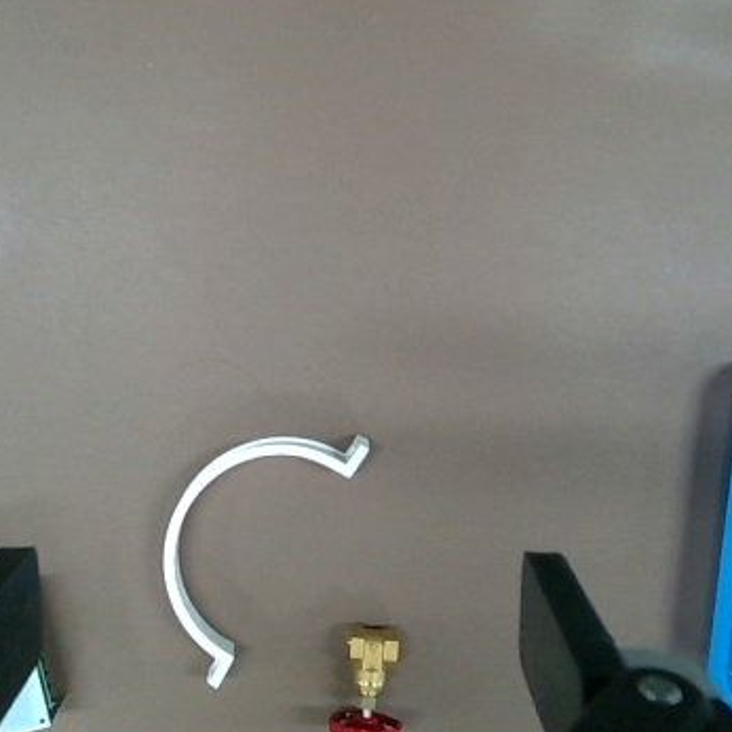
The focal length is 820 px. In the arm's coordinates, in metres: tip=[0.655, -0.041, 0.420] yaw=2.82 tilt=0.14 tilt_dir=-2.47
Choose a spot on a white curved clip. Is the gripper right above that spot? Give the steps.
White curved clip: pixel (347, 463)
Spot straight below the gripper: (273, 394)
Offset right in the picture ~ 0.049 m
Offset up in the picture ~ -0.046 m
Picture right, in the arm's axes = (cos(yaw), sin(yaw)) = (cos(2.82), sin(2.82)) = (-0.949, 0.316)
Picture up, in the arm's axes = (-sin(yaw), cos(yaw)) = (-0.316, -0.949)
Move = offset right * picture right + offset up * picture up = 0.049 * (-0.949, 0.316) + (-0.046) * (-0.316, -0.949) = (-0.032, 0.059) m
Target = tip + move = (0.655, -0.041) + (-0.032, 0.059) = (0.623, 0.018) m
Length of the move = sqrt((-0.032)**2 + 0.059**2) = 0.067 m
Lined up (within 0.02 m)? 0.067 >= 0.02, so no
